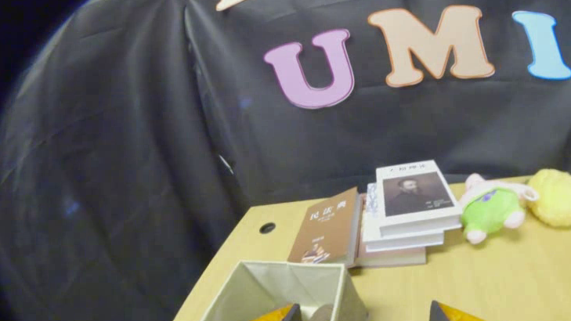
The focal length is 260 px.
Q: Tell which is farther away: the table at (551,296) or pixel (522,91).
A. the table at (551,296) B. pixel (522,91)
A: B
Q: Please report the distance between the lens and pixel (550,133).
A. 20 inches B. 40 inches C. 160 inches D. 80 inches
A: A
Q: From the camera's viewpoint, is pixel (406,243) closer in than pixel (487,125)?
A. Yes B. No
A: A
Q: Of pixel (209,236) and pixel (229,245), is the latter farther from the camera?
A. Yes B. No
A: B
